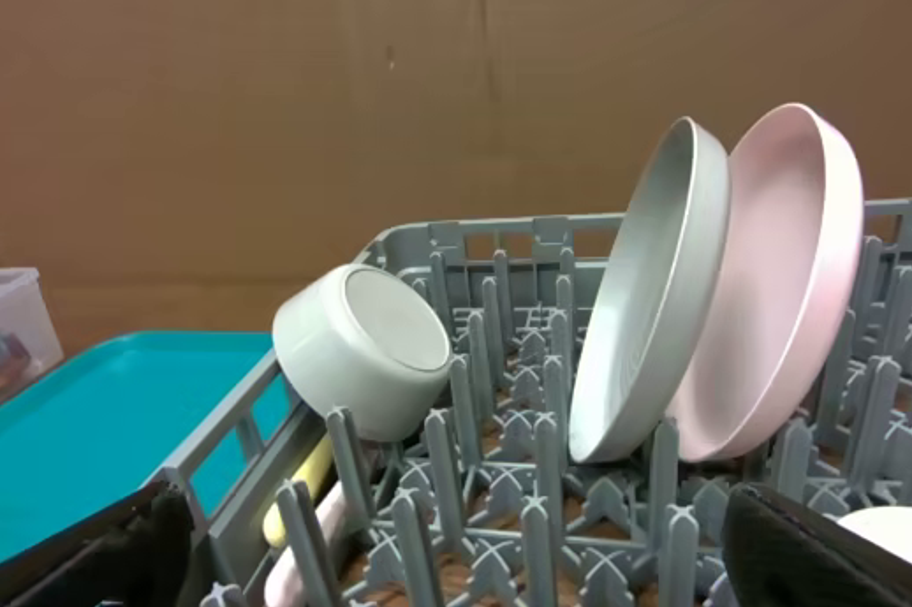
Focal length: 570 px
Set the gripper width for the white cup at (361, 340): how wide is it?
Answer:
The real-world width of the white cup at (361, 340) is close to 4 in.
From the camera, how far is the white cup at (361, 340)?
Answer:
The range from the camera to the white cup at (361, 340) is 12 in.
